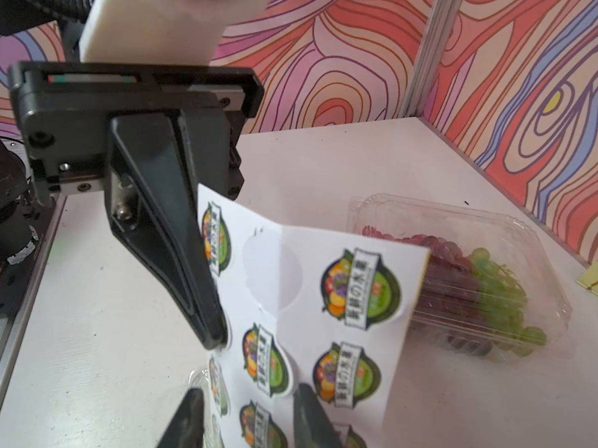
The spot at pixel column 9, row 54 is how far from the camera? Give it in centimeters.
Roughly 52 cm

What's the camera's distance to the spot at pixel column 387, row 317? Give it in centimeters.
Roughly 8 cm

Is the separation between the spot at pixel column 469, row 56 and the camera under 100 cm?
Yes

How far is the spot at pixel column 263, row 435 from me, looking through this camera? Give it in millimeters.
Roughly 107 mm

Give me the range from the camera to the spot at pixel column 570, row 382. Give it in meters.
Roughly 0.39 m

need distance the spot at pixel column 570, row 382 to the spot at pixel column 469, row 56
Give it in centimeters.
Roughly 55 cm

